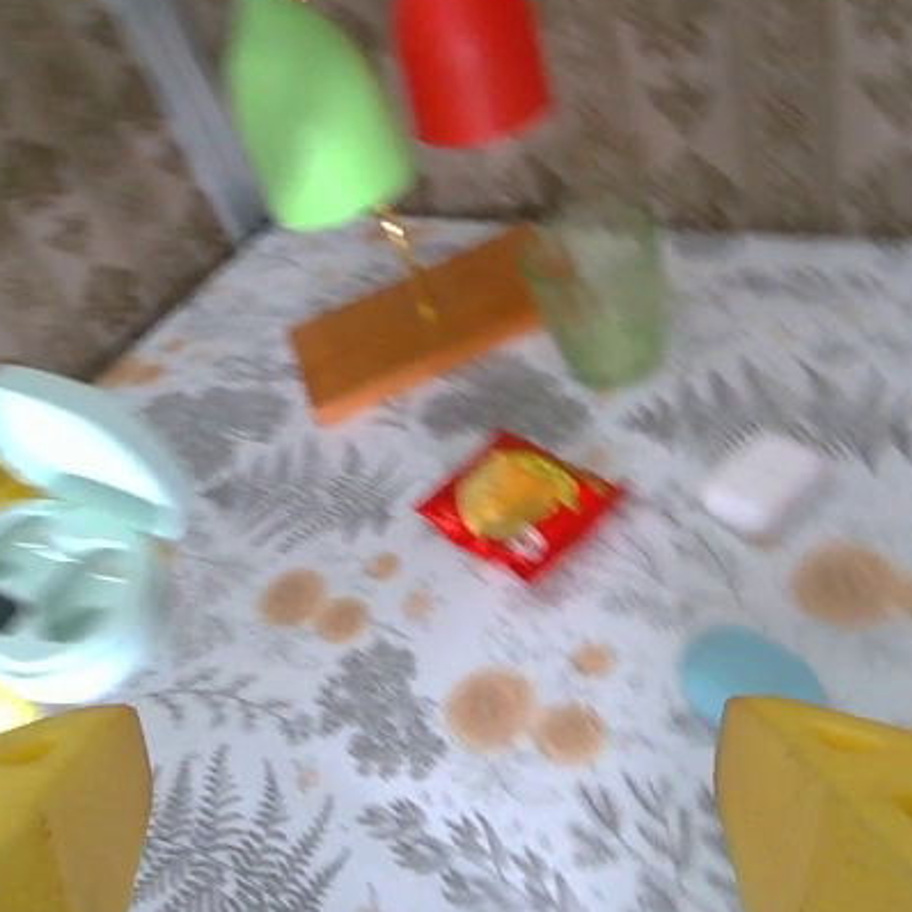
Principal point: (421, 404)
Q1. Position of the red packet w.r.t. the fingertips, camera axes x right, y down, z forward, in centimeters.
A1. (5.0, 2.1, 39.8)

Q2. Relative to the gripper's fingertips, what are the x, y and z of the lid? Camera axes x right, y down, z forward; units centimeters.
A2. (-8.1, -3.0, 10.2)

